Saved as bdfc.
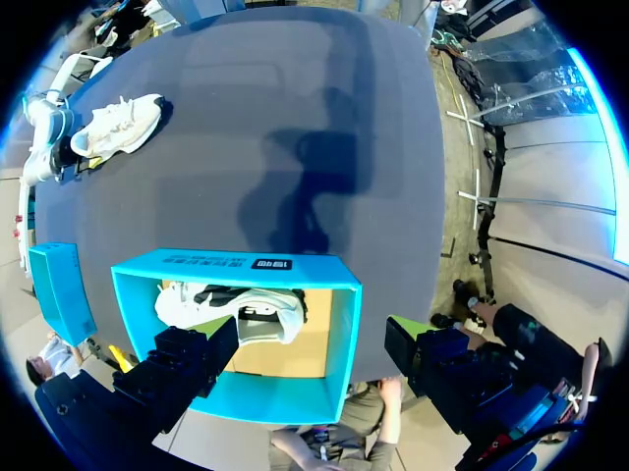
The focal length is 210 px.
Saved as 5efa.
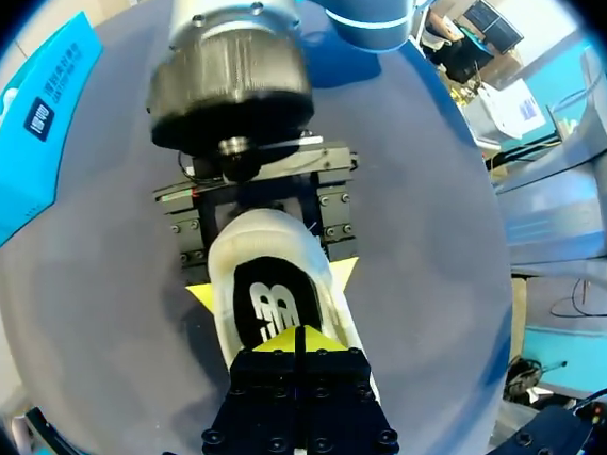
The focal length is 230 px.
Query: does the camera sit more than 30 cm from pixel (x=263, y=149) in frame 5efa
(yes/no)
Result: no
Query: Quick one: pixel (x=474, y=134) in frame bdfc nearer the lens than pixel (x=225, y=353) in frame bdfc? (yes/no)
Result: no
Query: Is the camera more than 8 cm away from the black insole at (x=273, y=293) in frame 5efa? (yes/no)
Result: yes
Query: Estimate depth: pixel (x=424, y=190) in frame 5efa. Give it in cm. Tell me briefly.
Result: Maybe 24 cm.
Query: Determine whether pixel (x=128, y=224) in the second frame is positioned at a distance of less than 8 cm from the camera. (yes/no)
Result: no
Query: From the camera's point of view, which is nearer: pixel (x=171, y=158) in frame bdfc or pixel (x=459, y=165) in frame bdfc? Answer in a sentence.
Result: Pixel (x=171, y=158) in frame bdfc is closer.
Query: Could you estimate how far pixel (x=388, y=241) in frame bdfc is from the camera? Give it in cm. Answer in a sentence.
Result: It's roughly 38 cm from the lens.
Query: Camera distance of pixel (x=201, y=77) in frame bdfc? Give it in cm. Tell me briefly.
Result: 29 cm or so.
